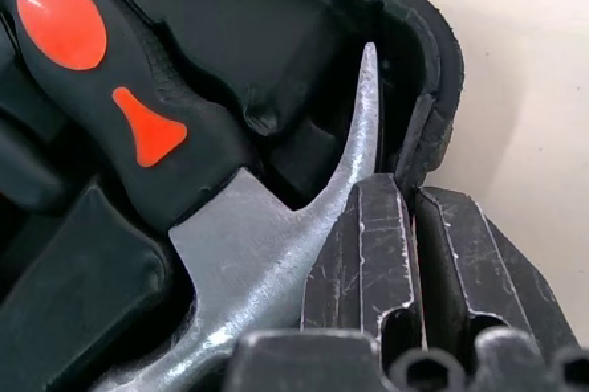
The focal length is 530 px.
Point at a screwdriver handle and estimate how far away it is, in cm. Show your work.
Pixel: (177, 145)
Opposite edges: (56, 102), (145, 24)
Size in pixels = √((145 − 56)² + (102 − 24)²) = 118 px
Real size ≈ 3.0 cm
Depth = focal length × real size / size in pixels = 530 × 3.0 / 118 = 13.5 cm
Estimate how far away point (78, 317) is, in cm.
11.5
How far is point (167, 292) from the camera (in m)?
0.116
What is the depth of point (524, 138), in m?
0.136
